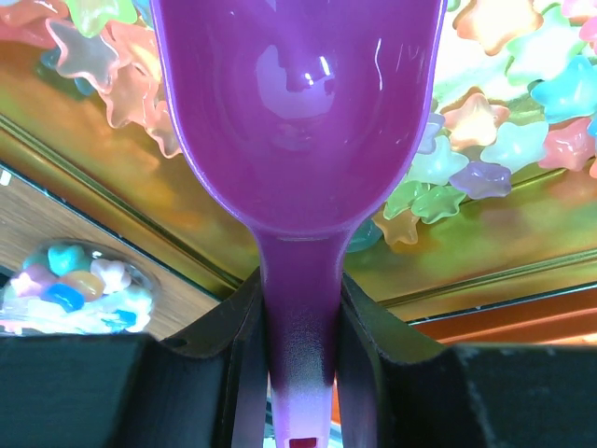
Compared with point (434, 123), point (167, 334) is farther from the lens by 18.2 centimetres.
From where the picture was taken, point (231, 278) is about 22.1 centimetres away.
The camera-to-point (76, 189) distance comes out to 17.1 centimetres.
